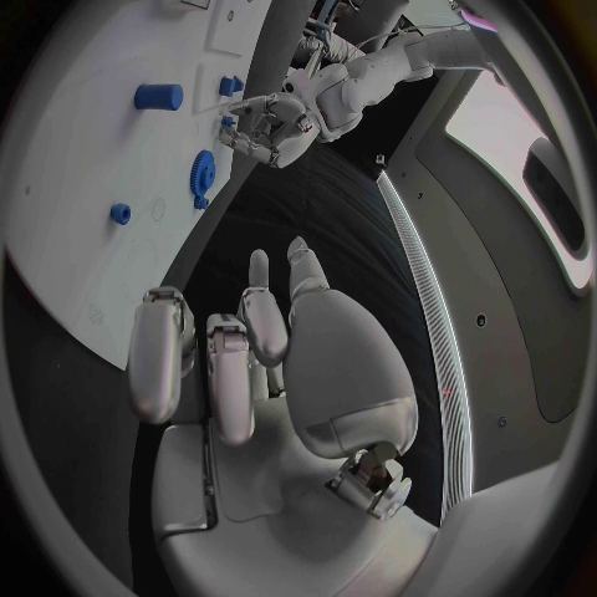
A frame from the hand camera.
| measured depth of the spot at pixel [210, 168] | 21.4 cm |
| additional distance the gear seen at [202, 175] beyond the spot at pixel [143, 256] | 6.0 cm |
| distance from camera to the spot at pixel [187, 153] | 16.1 cm |
| camera range to the spot at pixel [171, 190] | 16.1 cm |
| depth reading for the spot at pixel [158, 239] | 16.9 cm |
| the spot at pixel [158, 239] → the gear seen at [202, 175] length | 10.2 cm |
| spatial distance the spot at pixel [187, 153] to the spot at pixel [143, 256] | 11.9 cm |
